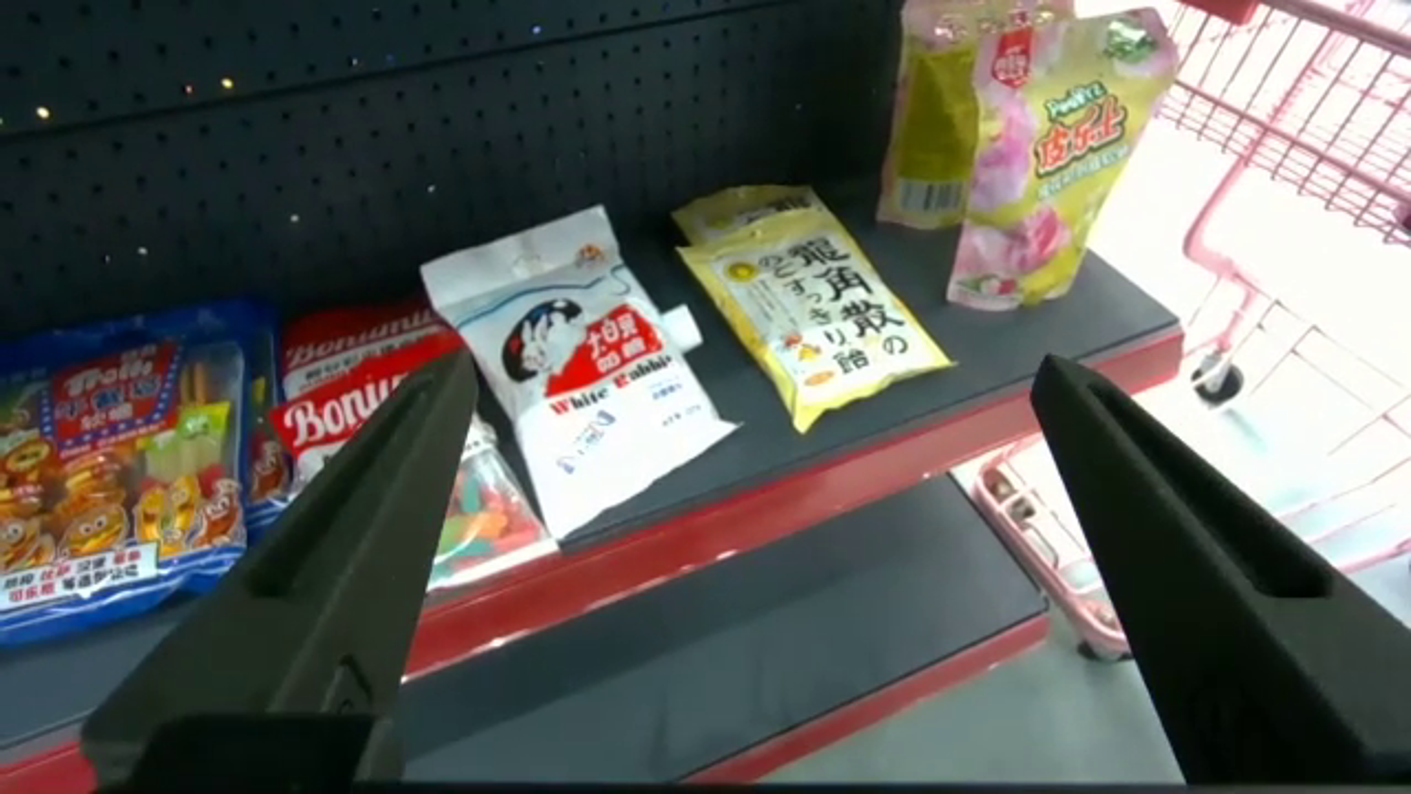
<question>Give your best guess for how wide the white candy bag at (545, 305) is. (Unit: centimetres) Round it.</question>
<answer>I'd say 12 cm.</answer>
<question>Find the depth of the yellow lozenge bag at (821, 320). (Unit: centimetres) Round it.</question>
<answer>Approximately 52 cm.</answer>
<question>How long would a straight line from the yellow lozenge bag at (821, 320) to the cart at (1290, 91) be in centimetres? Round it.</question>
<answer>Roughly 36 cm in a straight line.</answer>
